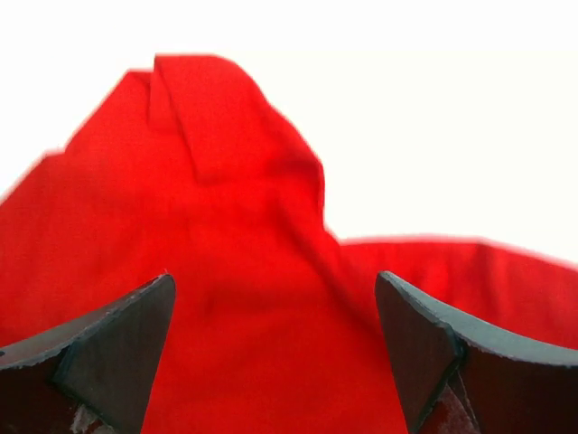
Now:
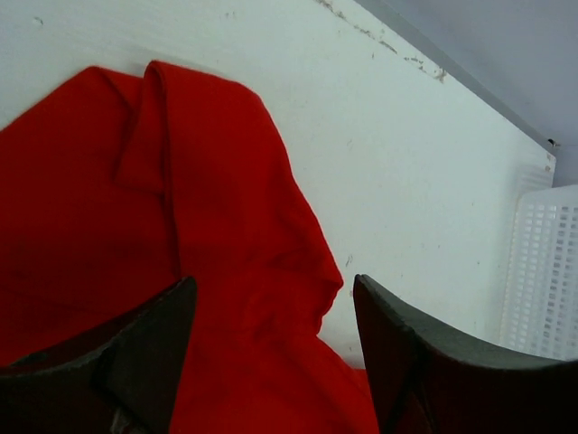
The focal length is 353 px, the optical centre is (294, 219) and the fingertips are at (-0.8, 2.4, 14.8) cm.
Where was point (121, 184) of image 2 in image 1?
[154, 128]
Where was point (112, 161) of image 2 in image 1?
[147, 117]
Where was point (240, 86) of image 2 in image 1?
[216, 56]
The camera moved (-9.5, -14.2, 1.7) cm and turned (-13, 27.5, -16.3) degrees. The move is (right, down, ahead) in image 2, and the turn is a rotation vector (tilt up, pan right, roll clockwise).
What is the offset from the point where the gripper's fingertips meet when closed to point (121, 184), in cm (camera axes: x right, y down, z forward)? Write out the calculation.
In image 1: (154, 128)
Lens distortion: small
With the camera's turn undone = (154, 128) rotated by (13, -27.5, 16.3) degrees = (-81, -119)
Parallax in y = -119 - 184 = -303 px
Pixels from centre = -119 - 219 = -338 px
Depth = (focal length * move down - pixels from centre * move ahead) / parallax = (353 * (-14.2) - (-338) * 1.7) / (-303) = (-5012.6 - (-574.6)) / (-303) = -4438 / (-303) = 14.6 cm
Right of the camera = (x - centre x) * depth / focal length = (121 - 294) * 14.6 / 353 = -7.2 cm
Down from the camera = (y - centre y) * depth / focal length = (184 - 219) * 14.6 / 353 = -1.4 cm
From the fingertips = (right, down, depth) - fingertips = (-7.2, -1.4, 14.6) - (-0.8, 2.4, 14.8) = (-6.4, -3.8, -0.2) cm
Between the fingers? no
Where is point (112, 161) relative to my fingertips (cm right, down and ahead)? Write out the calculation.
In image 1: (147, 117)
Lens distortion: small
With the camera's turn undone = (147, 117) rotated by (13, -27.5, 16.3) degrees = (-94, -145)
Parallax in y = -145 - 161 = -306 px
Pixels from centre = -145 - 219 = -364 px
Depth = (focal length * move down - pixels from centre * move ahead) / parallax = (353 * (-14.2) - (-364) * 1.7) / (-306) = (-5012.6 - (-618.8)) / (-306) = -4393.8 / (-306) = 14.4 cm
Right of the camera = (x - centre x) * depth / focal length = (112 - 294) * 14.4 / 353 = -7.4 cm
Down from the camera = (y - centre y) * depth / focal length = (161 - 219) * 14.4 / 353 = -2.4 cm
From the fingertips = (right, down, depth) - fingertips = (-7.4, -2.4, 14.4) - (-0.8, 2.4, 14.8) = (-6.6, -4.8, -0.4) cm
Between the fingers? no
